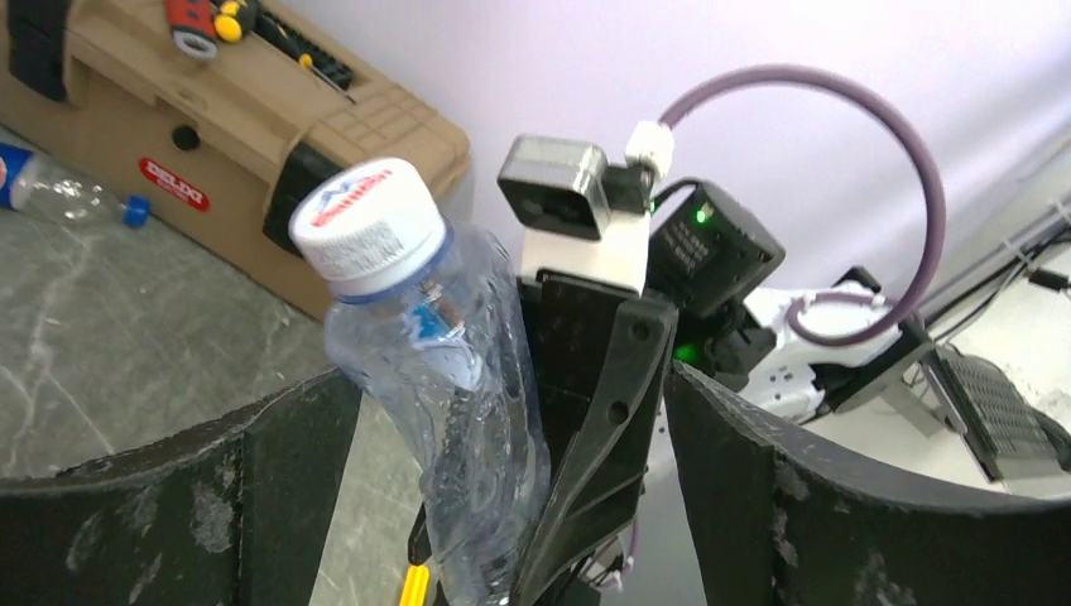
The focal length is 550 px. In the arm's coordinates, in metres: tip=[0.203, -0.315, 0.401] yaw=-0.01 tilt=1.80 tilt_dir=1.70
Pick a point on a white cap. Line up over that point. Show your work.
White cap: pixel (366, 221)
Going straight down, the gripper lands at: (496, 390)
Gap right in the image ≈ -0.051 m
Gap up in the image ≈ -0.008 m (measured parallel to the ground, though from here the point appears above the landing spot)
Image right, in the arm's axes = (cos(yaw), sin(yaw)) = (cos(-0.01), sin(-0.01)) = (1.000, -0.010)
Image up, in the arm's axes = (-sin(yaw), cos(yaw)) = (0.010, 1.000)
Move = gap right × image right + gap up × image up = -0.051 × (1.000, -0.010) + (-0.008) × (0.010, 1.000) = (-0.051, -0.007) m
Goal = tip + move = (0.203, -0.315) + (-0.051, -0.007) = (0.152, -0.322) m
Length of the move = √((-0.051)² + (-0.007)²) = 0.051 m
Lined up already (within 0.02 m)? 0.051 ≥ 0.02, so no
